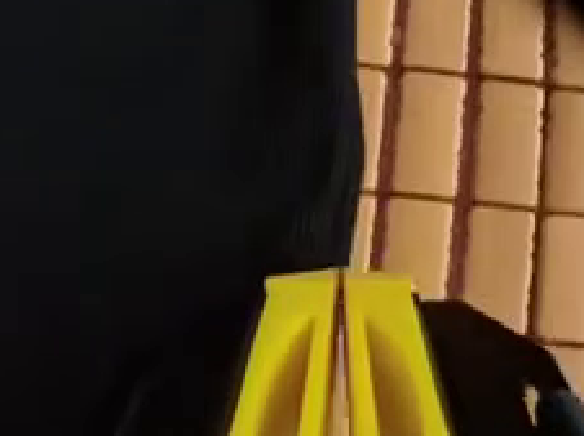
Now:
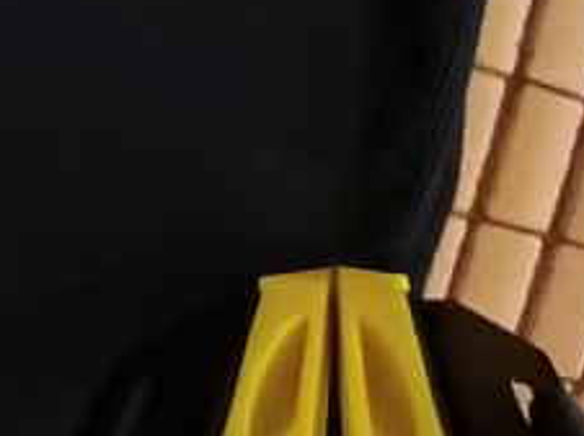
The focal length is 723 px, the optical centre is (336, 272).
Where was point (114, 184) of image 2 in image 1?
[80, 214]
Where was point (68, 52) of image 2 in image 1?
[39, 117]
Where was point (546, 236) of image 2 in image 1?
[456, 200]
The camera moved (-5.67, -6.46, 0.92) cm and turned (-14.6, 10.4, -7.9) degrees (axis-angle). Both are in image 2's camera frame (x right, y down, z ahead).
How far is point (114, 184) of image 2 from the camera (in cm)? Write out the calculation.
Match in image 1: (80, 214)
Lens distortion: too large to triangulate
Depth by eye ≈ 18.8 cm
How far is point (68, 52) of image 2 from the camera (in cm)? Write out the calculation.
Match in image 1: (39, 117)
Lens distortion: too large to triangulate
Depth by eye ≈ 17.9 cm
